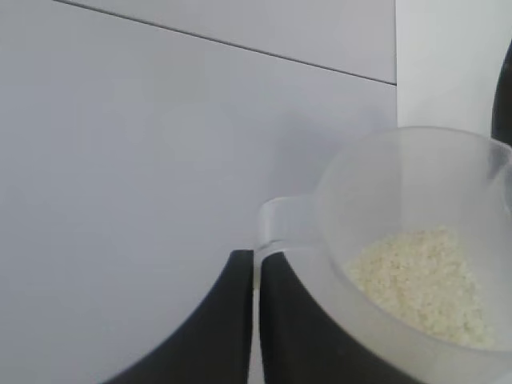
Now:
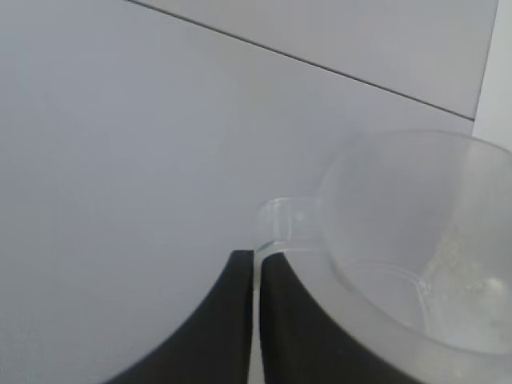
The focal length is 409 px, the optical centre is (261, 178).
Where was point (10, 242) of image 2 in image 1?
out of view
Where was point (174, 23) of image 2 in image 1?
[82, 20]
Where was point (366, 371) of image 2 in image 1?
on the gripper
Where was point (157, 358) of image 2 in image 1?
on the gripper
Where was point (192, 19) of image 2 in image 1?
[103, 14]
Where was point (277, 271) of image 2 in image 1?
on the gripper
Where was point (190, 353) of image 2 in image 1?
on the gripper
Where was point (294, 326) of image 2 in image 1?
on the gripper
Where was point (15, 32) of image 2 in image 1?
out of view
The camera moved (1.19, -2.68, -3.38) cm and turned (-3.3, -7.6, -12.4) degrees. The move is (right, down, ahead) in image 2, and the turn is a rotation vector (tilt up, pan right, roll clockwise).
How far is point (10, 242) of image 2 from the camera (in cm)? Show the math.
In image 1: out of view, so can't triangulate
Depth: about 26.3 cm
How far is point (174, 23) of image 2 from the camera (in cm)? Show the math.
In image 1: (82, 20)
Lens distortion: small
With the camera's turn undone = (82, 20) rotated by (3.3, 7.6, 12.4) degrees = (179, -29)
Parallax in y = -29 - 23 = -52 px
Pixels from centre = -29 - 178 = -207 px
Depth = (focal length * move down - pixels from centre * move ahead) / parallax = (409 * (-2.68) - (-207) * (-3.38)) / (-52) = (-1096.12 - 699.66) / (-52) = -1795.78 / (-52) = 34.5 cm
